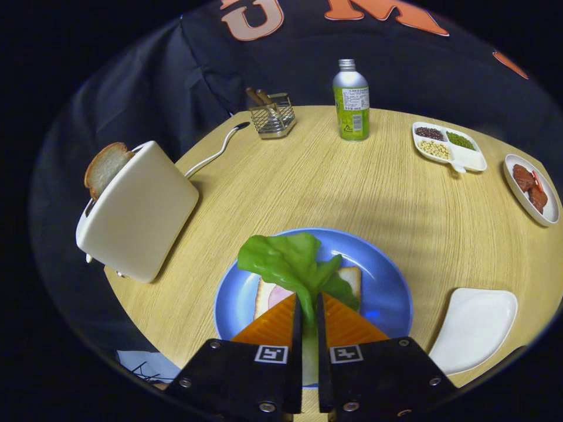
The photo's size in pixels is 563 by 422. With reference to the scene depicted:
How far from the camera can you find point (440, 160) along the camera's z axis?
0.786ft

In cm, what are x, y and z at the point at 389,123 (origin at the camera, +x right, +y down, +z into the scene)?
(25.0, -24.8, 36.5)

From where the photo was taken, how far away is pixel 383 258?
0.530 ft

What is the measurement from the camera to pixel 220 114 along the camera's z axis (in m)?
0.83

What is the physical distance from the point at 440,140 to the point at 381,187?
199 millimetres

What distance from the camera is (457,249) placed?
0.16m

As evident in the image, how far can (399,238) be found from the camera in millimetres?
202

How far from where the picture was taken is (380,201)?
0.24 metres

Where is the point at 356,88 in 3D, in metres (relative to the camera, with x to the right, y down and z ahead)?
(0.115, -0.241, 0.243)

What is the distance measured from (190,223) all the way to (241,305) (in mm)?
205

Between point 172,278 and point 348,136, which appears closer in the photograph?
point 172,278

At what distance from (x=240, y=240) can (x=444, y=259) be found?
277mm

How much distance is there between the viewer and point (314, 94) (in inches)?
23.43

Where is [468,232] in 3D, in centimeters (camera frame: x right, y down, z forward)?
(24.7, 3.1, 16.4)

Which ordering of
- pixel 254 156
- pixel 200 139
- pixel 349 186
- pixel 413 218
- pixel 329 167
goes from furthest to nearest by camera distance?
pixel 200 139
pixel 254 156
pixel 329 167
pixel 349 186
pixel 413 218

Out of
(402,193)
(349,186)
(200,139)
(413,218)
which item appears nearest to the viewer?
(413,218)

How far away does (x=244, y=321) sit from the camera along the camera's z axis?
17.7 centimetres

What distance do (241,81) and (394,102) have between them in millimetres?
709

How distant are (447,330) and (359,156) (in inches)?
13.48

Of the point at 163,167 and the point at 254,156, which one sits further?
the point at 254,156

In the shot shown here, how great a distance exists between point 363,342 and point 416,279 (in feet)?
0.48

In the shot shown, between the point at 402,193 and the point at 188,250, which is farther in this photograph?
the point at 188,250

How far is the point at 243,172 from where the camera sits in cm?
38.2
